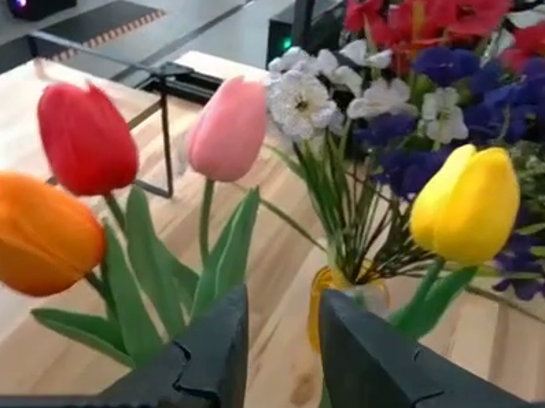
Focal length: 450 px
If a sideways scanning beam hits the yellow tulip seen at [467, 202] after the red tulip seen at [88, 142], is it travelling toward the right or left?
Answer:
right
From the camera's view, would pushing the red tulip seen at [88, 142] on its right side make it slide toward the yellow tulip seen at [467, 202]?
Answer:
no
